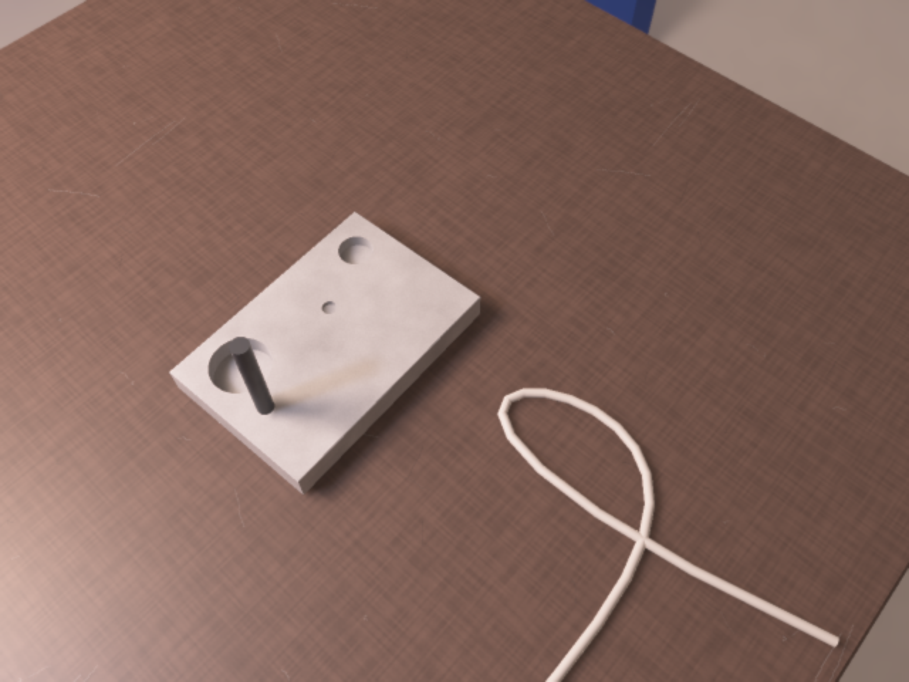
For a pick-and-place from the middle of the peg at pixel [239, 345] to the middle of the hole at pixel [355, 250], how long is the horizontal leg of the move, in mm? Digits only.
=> 117
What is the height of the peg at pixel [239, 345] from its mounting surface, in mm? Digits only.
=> 66
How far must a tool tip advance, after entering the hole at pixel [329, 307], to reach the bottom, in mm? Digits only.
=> 4
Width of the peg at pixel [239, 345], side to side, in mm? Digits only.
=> 10
